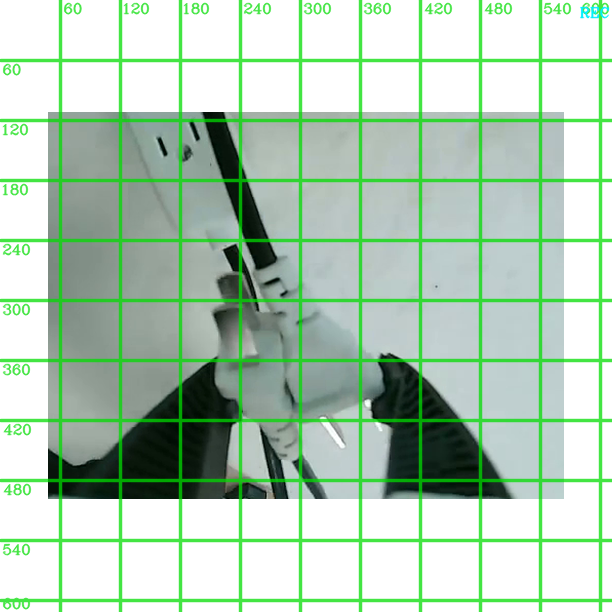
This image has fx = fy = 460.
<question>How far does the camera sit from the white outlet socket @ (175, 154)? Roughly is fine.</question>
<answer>It's about 17 centimetres away.</answer>
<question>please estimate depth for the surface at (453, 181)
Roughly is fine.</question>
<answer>It's roughly 17 centimetres from the lens.</answer>
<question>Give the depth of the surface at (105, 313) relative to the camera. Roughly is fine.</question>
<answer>21 centimetres from the camera.</answer>
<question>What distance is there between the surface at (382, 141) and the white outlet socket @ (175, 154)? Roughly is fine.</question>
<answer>~8 centimetres</answer>
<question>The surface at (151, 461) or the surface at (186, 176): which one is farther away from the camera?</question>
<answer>It's the surface at (186, 176).</answer>
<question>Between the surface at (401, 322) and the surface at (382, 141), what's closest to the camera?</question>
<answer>The surface at (382, 141) is nearer the lens.</answer>
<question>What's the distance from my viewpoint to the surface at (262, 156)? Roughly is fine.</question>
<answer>It's about 17 centimetres away.</answer>
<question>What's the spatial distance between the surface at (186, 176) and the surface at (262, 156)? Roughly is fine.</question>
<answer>Looks like 3 centimetres.</answer>
